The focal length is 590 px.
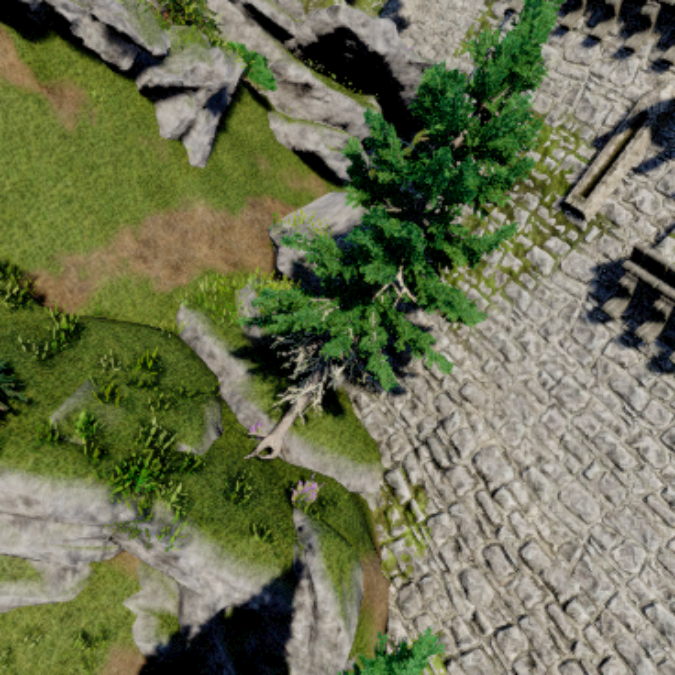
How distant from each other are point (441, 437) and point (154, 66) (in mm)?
13397

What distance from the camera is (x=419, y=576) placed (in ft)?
42.3

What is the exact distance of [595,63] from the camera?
13.9 metres

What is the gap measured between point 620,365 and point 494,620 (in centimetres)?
586

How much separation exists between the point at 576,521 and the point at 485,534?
76.0 inches

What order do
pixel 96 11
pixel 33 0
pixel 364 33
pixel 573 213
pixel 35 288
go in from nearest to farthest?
pixel 573 213 → pixel 35 288 → pixel 33 0 → pixel 96 11 → pixel 364 33

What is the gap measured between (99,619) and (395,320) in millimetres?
8001

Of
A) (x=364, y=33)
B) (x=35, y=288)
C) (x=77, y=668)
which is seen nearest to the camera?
(x=77, y=668)

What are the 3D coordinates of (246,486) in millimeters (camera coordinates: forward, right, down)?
(11403, -1803, 3029)

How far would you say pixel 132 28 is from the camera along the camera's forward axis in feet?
55.8

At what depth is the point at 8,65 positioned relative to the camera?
52.2ft

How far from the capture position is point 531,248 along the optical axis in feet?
45.6

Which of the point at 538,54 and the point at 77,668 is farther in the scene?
the point at 538,54

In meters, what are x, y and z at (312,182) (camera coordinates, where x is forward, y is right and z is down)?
(24.16, -0.96, -5.90)

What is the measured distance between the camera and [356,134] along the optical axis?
81.0 ft

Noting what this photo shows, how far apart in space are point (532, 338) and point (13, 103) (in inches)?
549

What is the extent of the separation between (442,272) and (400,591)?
8.14m

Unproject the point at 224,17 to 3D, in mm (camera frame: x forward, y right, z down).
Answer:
(23859, -4213, -11756)

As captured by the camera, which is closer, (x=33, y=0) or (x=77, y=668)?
(x=77, y=668)

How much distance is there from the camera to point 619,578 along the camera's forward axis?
1055 cm

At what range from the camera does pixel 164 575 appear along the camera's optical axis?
10819mm

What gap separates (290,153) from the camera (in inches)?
941

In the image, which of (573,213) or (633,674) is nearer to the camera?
(633,674)
